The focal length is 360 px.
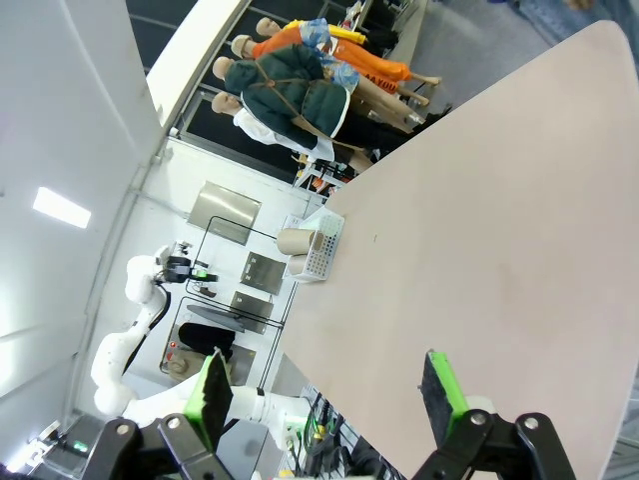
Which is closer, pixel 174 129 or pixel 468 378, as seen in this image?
pixel 468 378

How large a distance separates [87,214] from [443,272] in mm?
3263

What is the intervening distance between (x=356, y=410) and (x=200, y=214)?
4.076 meters

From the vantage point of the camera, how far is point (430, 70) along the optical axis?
10.185 ft

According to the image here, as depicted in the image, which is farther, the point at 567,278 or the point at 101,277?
the point at 101,277

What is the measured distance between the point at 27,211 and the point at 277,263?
3052 mm

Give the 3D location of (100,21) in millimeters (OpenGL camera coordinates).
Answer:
(-1347, 1418, -1595)

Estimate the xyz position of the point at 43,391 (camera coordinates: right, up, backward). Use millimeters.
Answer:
(-2856, -1416, -2763)

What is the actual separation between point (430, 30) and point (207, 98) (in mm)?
2883

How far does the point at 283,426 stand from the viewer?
1050 millimetres

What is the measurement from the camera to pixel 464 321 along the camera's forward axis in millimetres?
415

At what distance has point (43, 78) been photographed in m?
1.384

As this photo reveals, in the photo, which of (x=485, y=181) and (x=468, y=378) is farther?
(x=485, y=181)

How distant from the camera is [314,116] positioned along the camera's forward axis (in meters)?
2.079

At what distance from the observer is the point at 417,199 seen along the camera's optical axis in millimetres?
653

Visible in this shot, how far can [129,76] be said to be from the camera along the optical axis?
2403mm

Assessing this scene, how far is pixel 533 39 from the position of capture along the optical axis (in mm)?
1659
